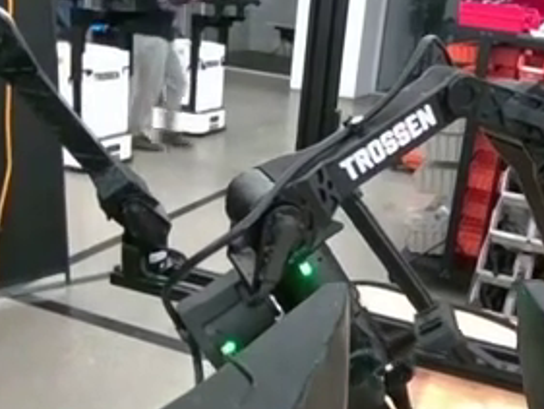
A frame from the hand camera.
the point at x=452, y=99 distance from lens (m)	0.506
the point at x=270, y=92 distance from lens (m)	5.147
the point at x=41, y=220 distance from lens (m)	2.647
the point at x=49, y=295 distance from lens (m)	2.659
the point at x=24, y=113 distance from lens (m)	2.487
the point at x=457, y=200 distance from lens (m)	2.550
